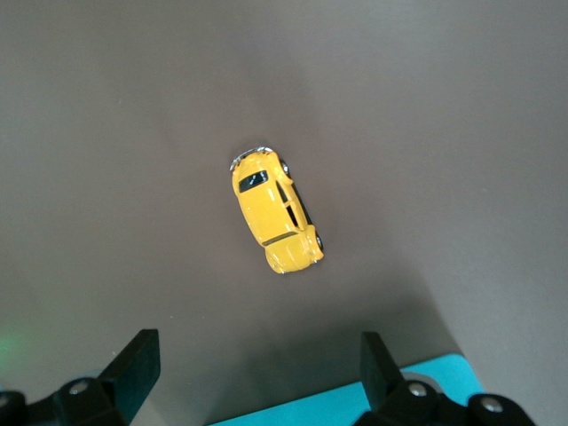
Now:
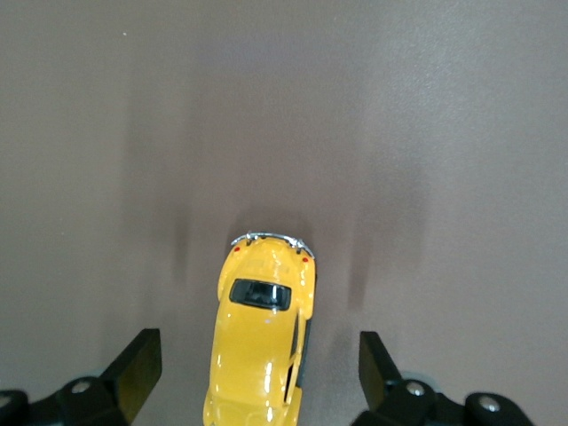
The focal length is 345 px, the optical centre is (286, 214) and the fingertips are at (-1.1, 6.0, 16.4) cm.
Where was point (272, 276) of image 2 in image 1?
[254, 170]
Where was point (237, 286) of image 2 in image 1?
[240, 184]
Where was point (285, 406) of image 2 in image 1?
[301, 231]
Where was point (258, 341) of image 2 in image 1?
[262, 201]
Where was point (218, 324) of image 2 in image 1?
[242, 207]
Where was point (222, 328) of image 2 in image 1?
[244, 208]
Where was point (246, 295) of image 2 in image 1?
[246, 185]
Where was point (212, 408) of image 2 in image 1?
[268, 252]
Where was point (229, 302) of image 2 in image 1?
[240, 194]
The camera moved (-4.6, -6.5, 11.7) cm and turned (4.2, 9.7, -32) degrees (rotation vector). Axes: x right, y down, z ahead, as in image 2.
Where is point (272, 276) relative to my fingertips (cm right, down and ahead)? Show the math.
In image 1: (254, 170)
Lens distortion: small
Without the rotation = (254, 170) rotated by (-4.2, -9.7, 32) degrees = (219, 167)
Disparity in y = 167 - 276 = -109 px
Pixels from centre = 167 - 214 = -47 px
Depth = (focal length * move down - pixels from centre * move ahead) / disparity = (345 * (-6.5) - (-47) * 11.7) / (-109) = (-2242.5 - (-549.9)) / (-109) = -1692.6 / (-109) = 15.5 cm
Right of the camera = (x - centre x) * depth / focal length = (272 - 286) * 15.5 / 345 = -0.6 cm
Down from the camera = (y - centre y) * depth / focal length = (276 - 214) * 15.5 / 345 = 2.8 cm
Offset = (right, down, depth) - fingertips = (-0.6, 2.8, 15.5) - (-1.1, 6.0, 16.4) = (0.5, -3.2, -0.9) cm
Would the fingertips close on that exact spot? no
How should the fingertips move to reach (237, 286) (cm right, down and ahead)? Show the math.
In image 1: (240, 184)
Lens distortion: small
Without the rotation = (240, 184) rotated by (-4.2, -9.7, 32) degrees = (199, 171)
Disparity in y = 171 - 286 = -115 px
Pixels from centre = 171 - 214 = -43 px
Depth = (focal length * move down - pixels from centre * move ahead) / disparity = (345 * (-6.5) - (-43) * 11.7) / (-115) = (-2242.5 - (-503.1)) / (-115) = -1739.4 / (-115) = 15.1 cm
Right of the camera = (x - centre x) * depth / focal length = (237 - 286) * 15.1 / 345 = -2.1 cm
Down from the camera = (y - centre y) * depth / focal length = (286 - 214) * 15.1 / 345 = 3.2 cm
Offset = (right, down, depth) - fingertips = (-2.1, 3.2, 15.1) - (-1.1, 6.0, 16.4) = (-1.0, -2.8, -1.3) cm
Would the fingertips close on that exact spot? no
